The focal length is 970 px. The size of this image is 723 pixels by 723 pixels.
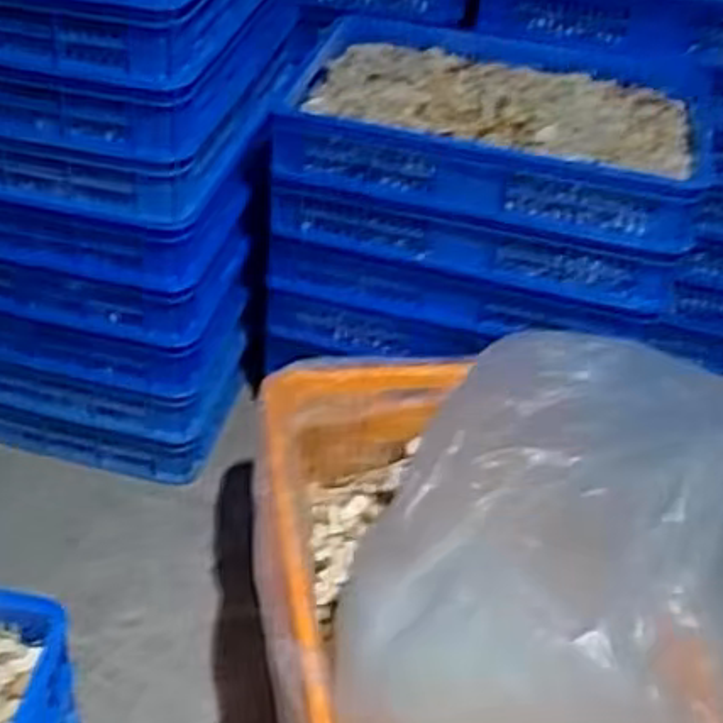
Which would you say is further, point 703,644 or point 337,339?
point 337,339

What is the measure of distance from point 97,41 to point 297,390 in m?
0.504

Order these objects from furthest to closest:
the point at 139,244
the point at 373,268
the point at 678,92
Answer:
the point at 678,92
the point at 373,268
the point at 139,244

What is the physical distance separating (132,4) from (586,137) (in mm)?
692

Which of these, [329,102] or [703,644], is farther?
[329,102]

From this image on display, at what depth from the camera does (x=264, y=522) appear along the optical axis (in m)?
1.091

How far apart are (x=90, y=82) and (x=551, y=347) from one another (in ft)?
2.048

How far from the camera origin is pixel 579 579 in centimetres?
92.0

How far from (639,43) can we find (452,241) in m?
0.488

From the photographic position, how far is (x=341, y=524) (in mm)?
1261

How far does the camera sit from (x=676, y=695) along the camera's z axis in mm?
910

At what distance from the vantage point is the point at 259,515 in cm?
111.7

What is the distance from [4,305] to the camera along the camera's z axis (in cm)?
139.0

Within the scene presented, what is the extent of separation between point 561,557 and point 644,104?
2.819ft

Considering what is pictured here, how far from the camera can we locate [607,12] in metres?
1.558

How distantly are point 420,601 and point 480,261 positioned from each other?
63.0cm

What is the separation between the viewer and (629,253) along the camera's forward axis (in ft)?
4.397

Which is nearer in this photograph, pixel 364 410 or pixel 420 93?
pixel 364 410

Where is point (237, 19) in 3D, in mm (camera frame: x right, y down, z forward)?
(-170, -468, 1319)

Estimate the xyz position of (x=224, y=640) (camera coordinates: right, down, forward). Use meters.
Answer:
(-0.191, 0.386, 1.339)

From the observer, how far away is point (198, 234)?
131.3 centimetres

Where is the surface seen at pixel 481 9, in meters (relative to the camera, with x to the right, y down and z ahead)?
(0.194, -0.576, 1.613)

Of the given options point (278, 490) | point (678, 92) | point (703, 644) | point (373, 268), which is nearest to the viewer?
point (703, 644)
